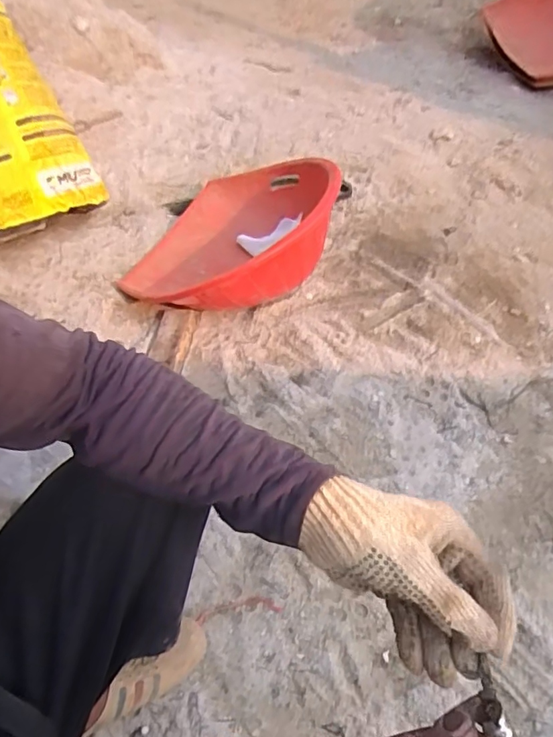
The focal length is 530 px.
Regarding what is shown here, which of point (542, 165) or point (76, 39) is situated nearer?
point (542, 165)

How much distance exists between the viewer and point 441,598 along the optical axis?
11.97 inches

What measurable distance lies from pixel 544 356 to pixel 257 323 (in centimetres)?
53.1

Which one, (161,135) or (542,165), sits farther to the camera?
(161,135)

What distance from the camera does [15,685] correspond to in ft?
1.306

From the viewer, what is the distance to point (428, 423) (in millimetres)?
905

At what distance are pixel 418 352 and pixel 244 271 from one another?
1.157 ft

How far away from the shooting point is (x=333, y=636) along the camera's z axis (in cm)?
66.9

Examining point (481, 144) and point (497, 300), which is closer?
point (497, 300)

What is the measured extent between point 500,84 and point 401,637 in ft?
6.091

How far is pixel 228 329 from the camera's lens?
108.1 centimetres

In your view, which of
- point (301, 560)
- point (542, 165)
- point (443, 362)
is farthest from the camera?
point (542, 165)

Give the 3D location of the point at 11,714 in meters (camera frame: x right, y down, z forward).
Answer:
(-0.216, 0.282, 0.385)

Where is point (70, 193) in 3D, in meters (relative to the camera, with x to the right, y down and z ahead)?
(-0.483, -0.399, 1.259)

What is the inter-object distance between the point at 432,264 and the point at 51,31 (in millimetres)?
1375

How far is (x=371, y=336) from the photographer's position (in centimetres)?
102.7

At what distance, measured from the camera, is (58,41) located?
5.479 feet

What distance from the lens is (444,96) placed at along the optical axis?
1818mm

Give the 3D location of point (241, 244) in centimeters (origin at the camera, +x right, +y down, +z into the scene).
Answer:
(-8.1, -26.7, 121.1)

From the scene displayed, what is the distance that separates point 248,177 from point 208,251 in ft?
0.780

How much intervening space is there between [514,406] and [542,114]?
43.62 inches

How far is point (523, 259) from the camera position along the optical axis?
1162 mm

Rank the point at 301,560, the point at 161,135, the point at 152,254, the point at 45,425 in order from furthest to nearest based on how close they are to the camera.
the point at 161,135, the point at 152,254, the point at 301,560, the point at 45,425
